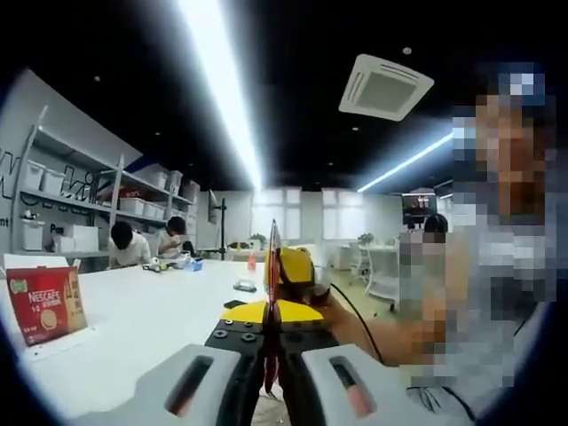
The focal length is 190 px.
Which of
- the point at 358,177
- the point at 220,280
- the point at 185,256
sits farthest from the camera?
the point at 358,177

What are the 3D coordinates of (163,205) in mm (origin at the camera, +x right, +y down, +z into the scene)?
(-2366, -180, 3403)

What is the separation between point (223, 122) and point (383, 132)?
2542 mm

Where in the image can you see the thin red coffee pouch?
(273, 257)

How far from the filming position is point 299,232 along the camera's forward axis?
5.547 meters

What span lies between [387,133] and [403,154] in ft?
3.201

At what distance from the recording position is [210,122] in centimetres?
247.7

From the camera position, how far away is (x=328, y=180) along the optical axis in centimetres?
497.1

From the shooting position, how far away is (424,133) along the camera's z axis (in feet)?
7.175

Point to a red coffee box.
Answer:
(46, 304)

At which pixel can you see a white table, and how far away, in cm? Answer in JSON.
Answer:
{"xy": [142, 319], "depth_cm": 38.1}

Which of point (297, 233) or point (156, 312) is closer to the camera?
point (156, 312)

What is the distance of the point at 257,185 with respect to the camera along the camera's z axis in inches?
219.84

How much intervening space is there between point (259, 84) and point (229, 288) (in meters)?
2.070

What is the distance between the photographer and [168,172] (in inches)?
133.08

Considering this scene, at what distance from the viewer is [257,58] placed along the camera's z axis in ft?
4.489

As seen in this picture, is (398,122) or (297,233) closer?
(398,122)

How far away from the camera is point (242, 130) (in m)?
2.533

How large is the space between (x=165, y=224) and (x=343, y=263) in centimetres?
438.3

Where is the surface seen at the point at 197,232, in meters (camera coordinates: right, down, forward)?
(-2.230, 0.504, 4.909)
